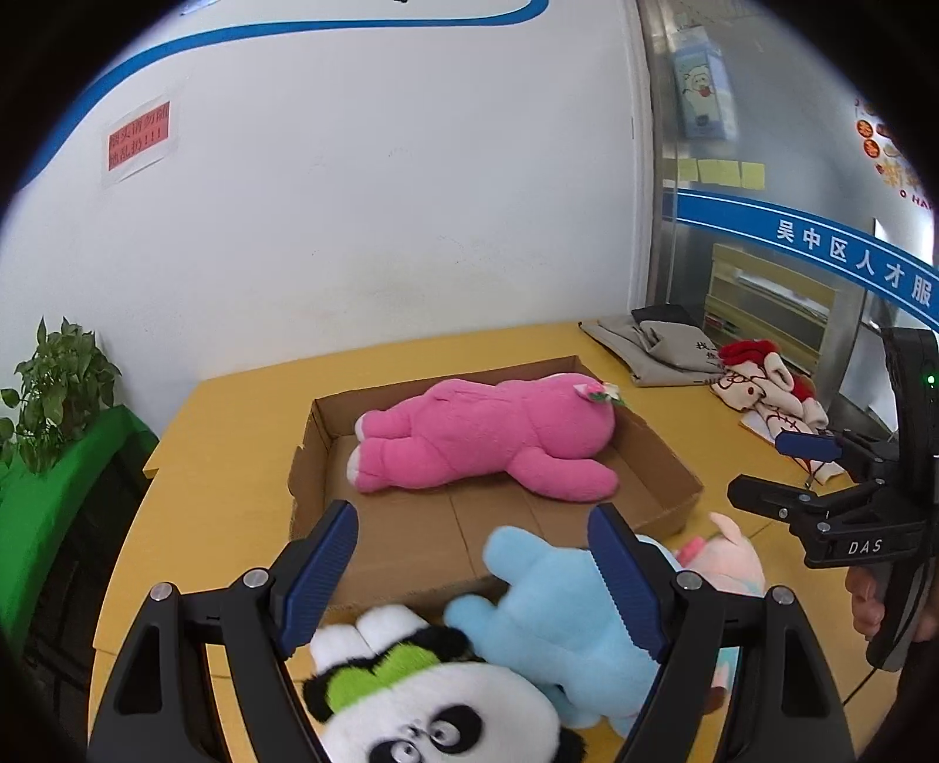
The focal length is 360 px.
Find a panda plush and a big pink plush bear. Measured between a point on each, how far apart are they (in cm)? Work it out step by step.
Panda plush: pixel (434, 711), depth ≈ 15.0 cm
Big pink plush bear: pixel (487, 435), depth ≈ 42.3 cm
Difference in the image plane ≈ 14.5 cm
Depth difference = 42.3 − 15.0 = 27.3 cm
Straight-line distance = √(difference in the image plane² + depth difference²) = √(14.5² + 27.3²) = 30.9 cm
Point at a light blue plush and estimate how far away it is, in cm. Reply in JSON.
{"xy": [563, 611], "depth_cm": 21.2}
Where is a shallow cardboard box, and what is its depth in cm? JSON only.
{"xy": [663, 464], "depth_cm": 39.8}
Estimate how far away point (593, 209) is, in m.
0.838
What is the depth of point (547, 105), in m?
0.659
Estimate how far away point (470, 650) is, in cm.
23.3
